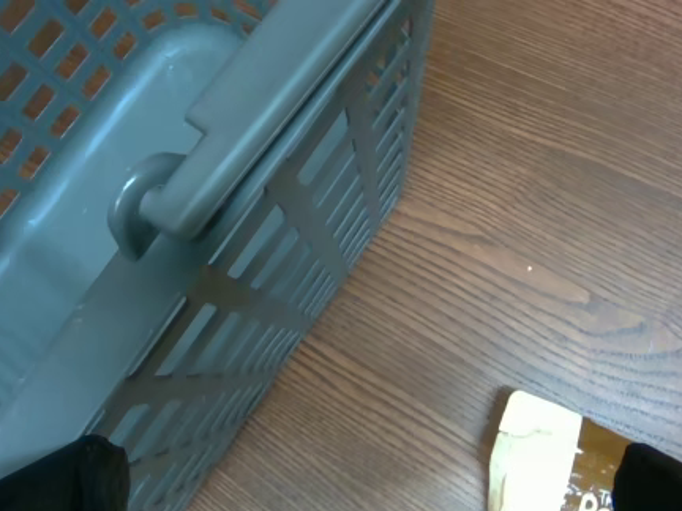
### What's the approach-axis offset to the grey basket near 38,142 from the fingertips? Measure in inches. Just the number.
12

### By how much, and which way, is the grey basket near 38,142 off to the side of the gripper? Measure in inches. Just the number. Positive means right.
-9

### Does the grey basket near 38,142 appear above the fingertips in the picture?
yes

